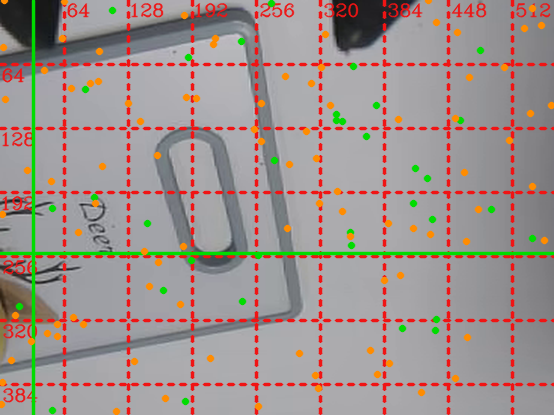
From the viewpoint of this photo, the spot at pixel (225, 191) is 42 cm away.
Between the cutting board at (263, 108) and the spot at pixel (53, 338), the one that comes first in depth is the cutting board at (263, 108).
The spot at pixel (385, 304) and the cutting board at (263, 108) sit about 18 cm from each other.
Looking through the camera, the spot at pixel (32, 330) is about 48 cm away.
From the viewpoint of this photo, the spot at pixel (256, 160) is 41 cm away.
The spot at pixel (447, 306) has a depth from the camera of 51 cm.
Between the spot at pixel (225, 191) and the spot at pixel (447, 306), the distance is 18 cm.
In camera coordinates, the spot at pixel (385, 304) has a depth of 50 cm.
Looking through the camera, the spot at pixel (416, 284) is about 49 cm away.
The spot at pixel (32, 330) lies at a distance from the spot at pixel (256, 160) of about 19 cm.
